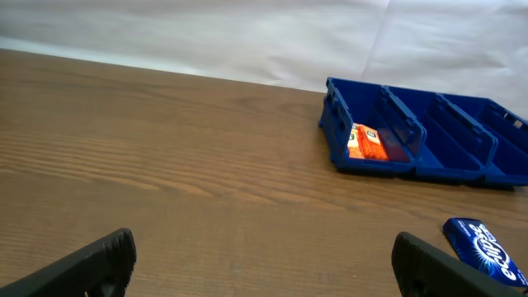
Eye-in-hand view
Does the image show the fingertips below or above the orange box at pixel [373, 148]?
below
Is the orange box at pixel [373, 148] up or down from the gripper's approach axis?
down
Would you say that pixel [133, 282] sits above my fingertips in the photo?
no
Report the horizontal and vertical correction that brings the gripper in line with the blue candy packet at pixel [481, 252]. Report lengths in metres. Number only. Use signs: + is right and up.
0.213, -0.135
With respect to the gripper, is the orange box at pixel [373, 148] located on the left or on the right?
right
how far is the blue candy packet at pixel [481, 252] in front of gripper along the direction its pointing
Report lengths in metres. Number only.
0.132
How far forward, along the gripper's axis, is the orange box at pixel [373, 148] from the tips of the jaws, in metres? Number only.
0.290
